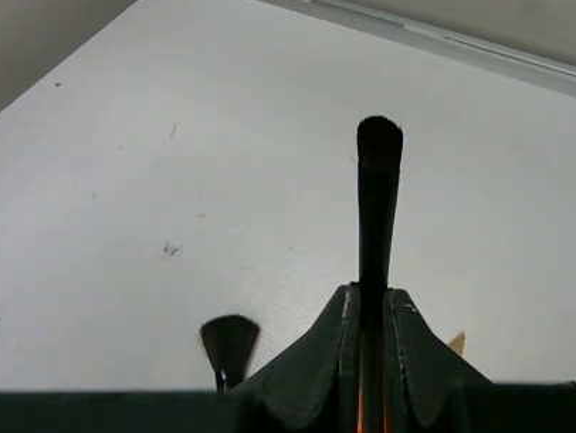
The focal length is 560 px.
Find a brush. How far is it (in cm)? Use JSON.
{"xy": [229, 337], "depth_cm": 36.9}
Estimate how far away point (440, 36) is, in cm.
55.7
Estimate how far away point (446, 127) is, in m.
0.473
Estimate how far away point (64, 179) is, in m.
0.492
